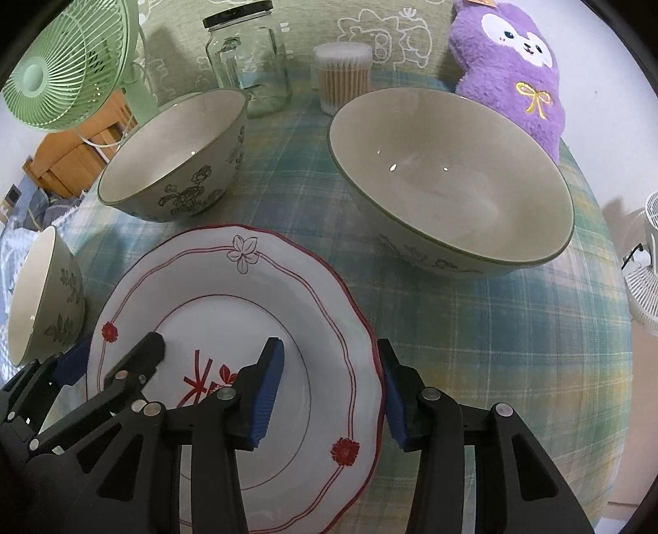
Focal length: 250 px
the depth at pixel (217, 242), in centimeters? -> About 12.8 cm
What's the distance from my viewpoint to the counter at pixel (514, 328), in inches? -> About 4.8 in
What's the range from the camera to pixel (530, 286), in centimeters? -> About 13.1 cm
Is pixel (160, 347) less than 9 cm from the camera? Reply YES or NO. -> NO
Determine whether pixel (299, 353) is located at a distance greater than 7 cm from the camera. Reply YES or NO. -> YES
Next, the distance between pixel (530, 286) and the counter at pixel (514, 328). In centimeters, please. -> About 3.6 cm
